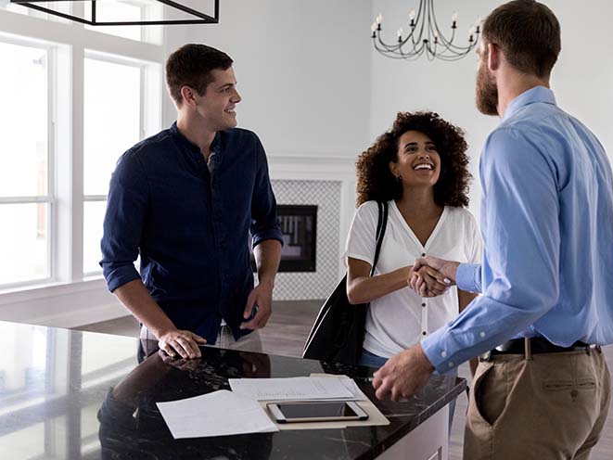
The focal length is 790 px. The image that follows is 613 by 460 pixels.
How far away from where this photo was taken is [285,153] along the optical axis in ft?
26.1

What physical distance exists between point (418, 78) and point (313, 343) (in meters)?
6.15

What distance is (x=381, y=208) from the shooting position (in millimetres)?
2561

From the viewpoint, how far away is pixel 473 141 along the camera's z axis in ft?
26.0

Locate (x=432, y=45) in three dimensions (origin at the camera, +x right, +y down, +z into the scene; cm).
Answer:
(130, -189, 814)

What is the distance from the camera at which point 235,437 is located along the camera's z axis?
1.39 metres

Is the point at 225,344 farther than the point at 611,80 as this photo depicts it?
No

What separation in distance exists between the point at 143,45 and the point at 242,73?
3.59 ft

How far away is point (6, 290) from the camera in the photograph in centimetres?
604

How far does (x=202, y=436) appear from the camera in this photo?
1384 mm

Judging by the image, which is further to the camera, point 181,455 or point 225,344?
point 225,344

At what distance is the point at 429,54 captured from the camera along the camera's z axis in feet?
26.7

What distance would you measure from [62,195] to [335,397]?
5.40 metres

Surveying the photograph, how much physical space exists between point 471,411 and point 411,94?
680 cm

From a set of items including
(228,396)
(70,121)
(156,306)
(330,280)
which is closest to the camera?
(228,396)

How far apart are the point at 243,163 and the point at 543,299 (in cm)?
133

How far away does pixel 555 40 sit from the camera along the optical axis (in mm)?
1603

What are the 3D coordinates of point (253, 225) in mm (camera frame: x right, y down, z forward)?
(-186, -15, 2802)

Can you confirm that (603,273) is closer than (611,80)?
Yes

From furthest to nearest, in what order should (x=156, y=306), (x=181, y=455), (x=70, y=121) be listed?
1. (x=70, y=121)
2. (x=156, y=306)
3. (x=181, y=455)

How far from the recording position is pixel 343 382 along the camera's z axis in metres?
1.73

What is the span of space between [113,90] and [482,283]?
6095mm

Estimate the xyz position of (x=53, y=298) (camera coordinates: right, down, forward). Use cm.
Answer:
(-203, 55, 639)
